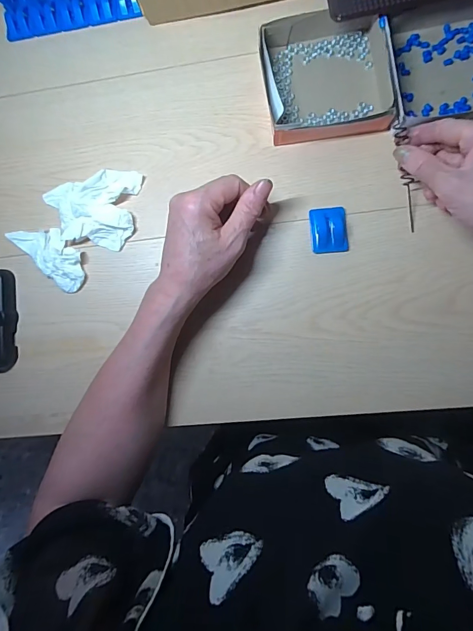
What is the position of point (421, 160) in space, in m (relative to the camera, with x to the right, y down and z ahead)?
(0.161, -0.136, 0.320)

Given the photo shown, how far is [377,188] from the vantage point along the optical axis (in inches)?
14.42

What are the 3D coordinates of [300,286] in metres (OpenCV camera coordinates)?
(0.065, -0.032, 0.388)

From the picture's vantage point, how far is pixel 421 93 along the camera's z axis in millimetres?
367

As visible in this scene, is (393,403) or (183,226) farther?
(393,403)

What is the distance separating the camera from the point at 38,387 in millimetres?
420

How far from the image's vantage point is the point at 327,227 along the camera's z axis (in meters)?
0.367

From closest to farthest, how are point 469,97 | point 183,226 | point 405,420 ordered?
point 183,226 → point 469,97 → point 405,420

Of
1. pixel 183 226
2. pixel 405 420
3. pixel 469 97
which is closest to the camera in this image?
pixel 183 226

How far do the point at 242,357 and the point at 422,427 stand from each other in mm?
225

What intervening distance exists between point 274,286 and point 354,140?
6.62 inches

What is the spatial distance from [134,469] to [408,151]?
1.252ft

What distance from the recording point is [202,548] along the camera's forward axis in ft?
0.881

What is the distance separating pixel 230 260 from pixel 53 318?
0.220 metres

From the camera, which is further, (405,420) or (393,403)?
(405,420)

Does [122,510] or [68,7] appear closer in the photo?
[122,510]

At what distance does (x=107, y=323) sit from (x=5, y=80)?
325 mm

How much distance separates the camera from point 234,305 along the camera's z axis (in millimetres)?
393

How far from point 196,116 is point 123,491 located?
386mm

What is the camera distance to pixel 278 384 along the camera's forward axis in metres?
0.394

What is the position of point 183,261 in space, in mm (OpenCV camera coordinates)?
(-46, -48, 320)

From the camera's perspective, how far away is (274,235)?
1.261ft

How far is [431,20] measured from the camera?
363 millimetres
